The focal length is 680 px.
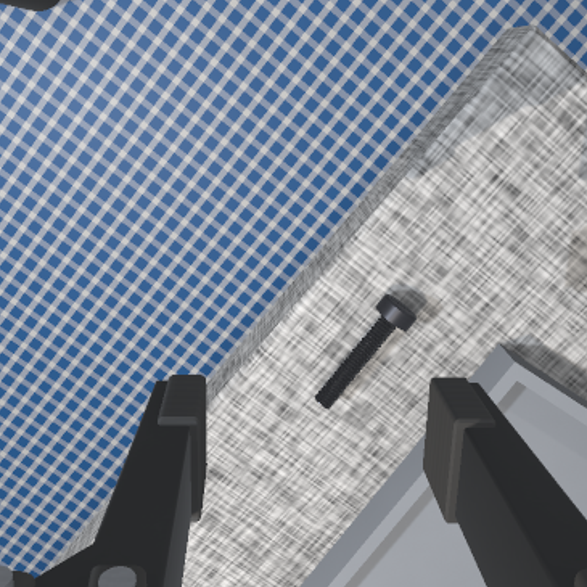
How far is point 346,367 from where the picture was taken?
26.9 centimetres

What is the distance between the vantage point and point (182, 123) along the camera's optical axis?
1.022 metres

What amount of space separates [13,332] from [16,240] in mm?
160

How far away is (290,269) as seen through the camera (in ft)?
3.643

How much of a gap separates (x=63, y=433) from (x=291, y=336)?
1023 mm

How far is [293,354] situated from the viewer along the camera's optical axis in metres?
0.276

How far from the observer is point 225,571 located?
0.309m

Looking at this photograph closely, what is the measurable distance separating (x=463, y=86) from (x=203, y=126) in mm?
806

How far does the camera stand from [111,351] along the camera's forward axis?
114.0cm

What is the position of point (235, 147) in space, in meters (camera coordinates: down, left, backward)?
(-0.228, 0.090, -1.039)

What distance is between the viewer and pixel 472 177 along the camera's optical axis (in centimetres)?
25.6

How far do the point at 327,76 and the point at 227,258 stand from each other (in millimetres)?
325

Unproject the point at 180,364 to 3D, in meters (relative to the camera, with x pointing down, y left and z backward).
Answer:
(0.120, 0.192, -1.155)

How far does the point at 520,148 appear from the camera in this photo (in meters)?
0.254
